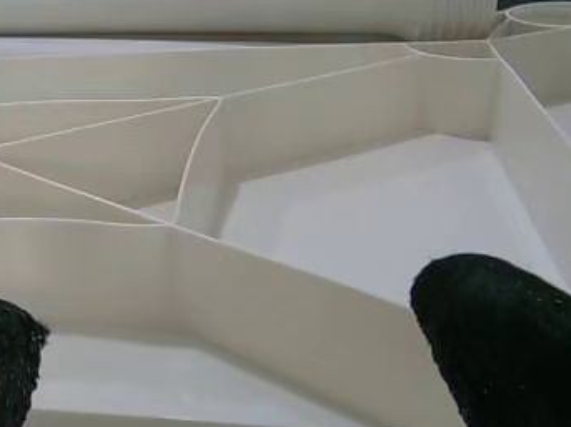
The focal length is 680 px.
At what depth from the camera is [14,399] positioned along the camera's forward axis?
8.6cm

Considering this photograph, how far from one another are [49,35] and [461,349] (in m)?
0.366

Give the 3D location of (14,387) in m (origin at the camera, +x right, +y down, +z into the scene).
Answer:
(-0.036, 0.023, 0.086)

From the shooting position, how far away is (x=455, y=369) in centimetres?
9.4

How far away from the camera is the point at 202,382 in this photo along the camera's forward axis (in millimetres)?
156

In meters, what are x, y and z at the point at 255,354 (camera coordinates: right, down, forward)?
(-0.007, 0.034, 0.160)

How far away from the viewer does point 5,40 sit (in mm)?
370

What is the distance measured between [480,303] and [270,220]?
146 mm

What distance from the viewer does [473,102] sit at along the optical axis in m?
0.293

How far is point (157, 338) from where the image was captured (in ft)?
0.563

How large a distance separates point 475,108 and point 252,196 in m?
0.108

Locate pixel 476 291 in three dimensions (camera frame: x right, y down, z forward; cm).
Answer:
(2.4, 1.0, 9.0)

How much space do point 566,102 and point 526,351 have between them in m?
0.268

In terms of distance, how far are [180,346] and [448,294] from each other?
9.1cm

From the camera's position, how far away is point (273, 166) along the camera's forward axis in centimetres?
26.9

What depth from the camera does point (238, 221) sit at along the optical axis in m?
0.230

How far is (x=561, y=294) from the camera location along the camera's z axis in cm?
8.3
